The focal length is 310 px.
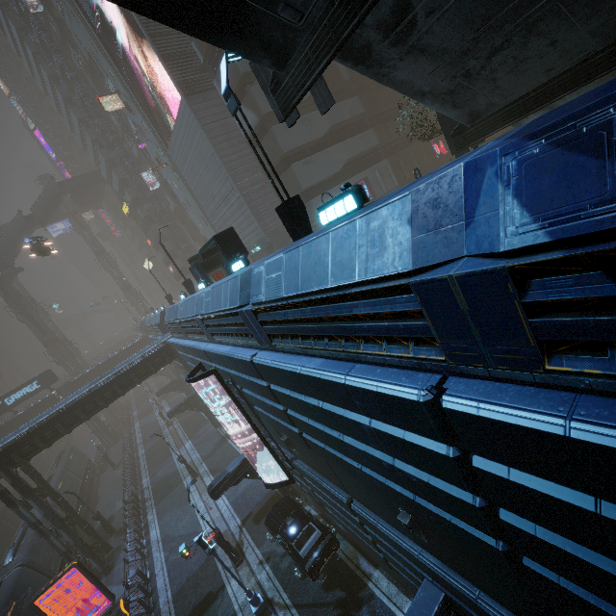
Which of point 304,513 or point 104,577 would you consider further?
point 104,577

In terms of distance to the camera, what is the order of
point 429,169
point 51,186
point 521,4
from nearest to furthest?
point 521,4, point 429,169, point 51,186

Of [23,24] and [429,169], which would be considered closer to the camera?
[429,169]

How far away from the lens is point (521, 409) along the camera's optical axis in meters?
2.88

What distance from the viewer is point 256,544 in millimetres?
18094

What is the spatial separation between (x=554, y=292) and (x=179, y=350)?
22.6m

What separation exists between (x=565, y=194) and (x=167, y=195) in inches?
1900

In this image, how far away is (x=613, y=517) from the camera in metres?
2.69

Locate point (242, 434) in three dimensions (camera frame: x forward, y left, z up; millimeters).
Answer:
(23328, 4994, -9586)

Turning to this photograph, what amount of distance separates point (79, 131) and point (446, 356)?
61.3 meters

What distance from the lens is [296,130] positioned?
2431 cm

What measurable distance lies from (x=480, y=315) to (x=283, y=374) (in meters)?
5.06

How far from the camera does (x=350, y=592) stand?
43.9 ft

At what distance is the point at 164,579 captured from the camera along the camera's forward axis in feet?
63.5

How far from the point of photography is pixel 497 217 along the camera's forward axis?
2689 millimetres

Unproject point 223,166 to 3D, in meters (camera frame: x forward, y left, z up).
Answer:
(25.11, 6.87, 11.50)

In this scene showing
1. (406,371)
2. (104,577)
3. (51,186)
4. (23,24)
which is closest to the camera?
(406,371)

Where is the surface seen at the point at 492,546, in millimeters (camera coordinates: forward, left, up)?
(4570, -2735, -3535)

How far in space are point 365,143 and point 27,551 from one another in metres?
43.5

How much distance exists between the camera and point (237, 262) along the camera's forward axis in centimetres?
1092

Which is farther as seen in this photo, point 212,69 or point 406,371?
point 212,69

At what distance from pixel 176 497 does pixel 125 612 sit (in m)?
8.86

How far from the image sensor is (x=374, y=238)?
13.1ft
